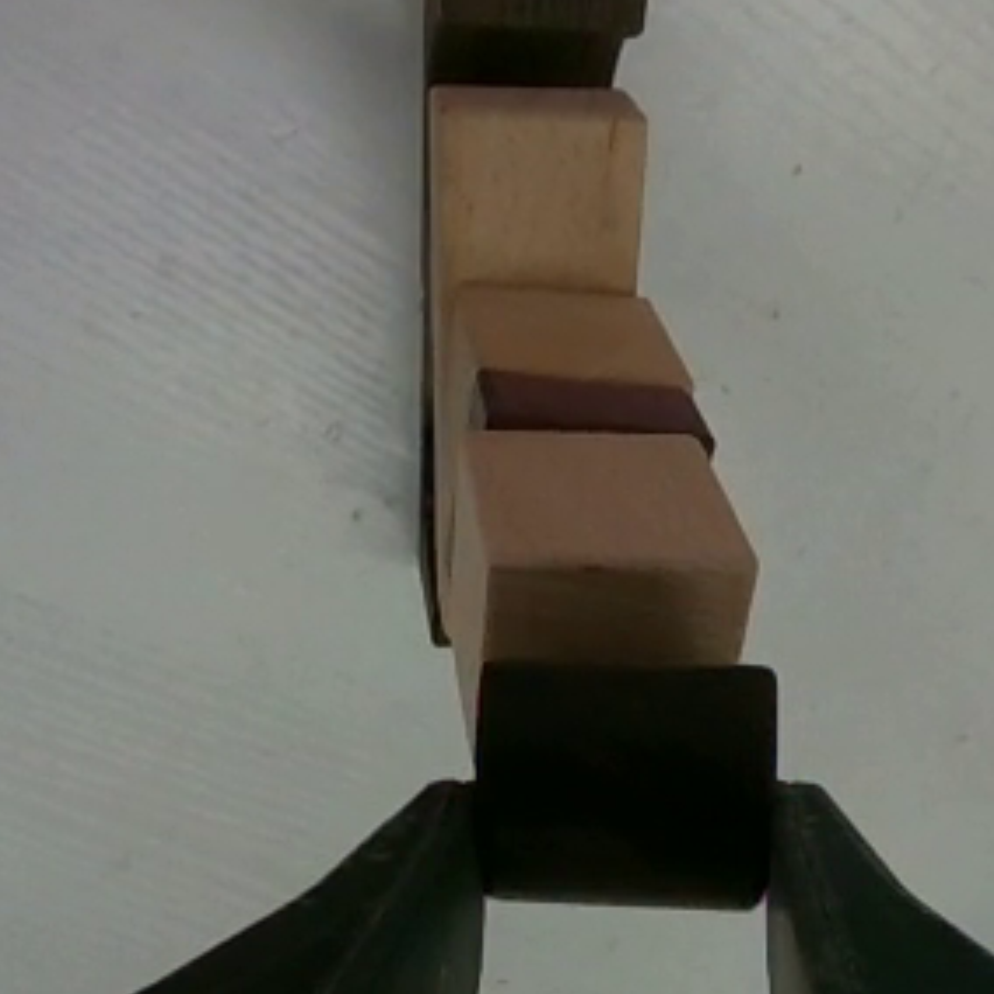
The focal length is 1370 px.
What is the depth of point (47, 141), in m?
0.218
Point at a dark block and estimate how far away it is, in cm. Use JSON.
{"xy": [621, 775], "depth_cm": 14.3}
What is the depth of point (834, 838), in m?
0.122
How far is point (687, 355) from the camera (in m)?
0.275
